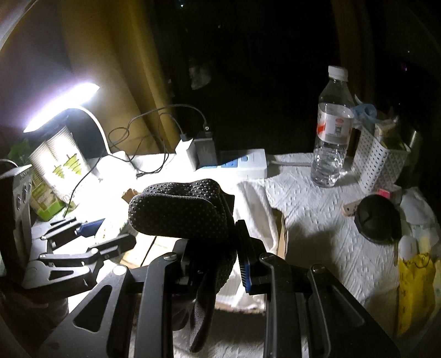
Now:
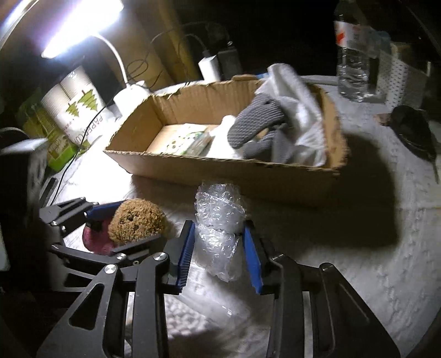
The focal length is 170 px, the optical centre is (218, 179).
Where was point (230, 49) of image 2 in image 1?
[206, 138]
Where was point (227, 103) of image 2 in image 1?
hidden
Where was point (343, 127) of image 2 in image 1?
[304, 228]
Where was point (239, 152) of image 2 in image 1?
hidden
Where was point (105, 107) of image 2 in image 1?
[89, 172]
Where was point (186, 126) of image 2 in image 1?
hidden
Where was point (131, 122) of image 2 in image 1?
hidden
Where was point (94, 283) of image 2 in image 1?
on the gripper
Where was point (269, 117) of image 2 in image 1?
hidden
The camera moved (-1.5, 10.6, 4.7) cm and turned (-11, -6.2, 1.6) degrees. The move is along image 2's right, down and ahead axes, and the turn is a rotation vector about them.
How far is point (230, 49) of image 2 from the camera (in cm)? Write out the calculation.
In image 1: (206, 138)
Lens distortion: too large to triangulate
Depth by eye ≈ 24.9 cm
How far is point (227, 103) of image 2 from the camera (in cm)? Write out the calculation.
In image 1: hidden, so can't triangulate
Depth by eye ≈ 21.6 cm
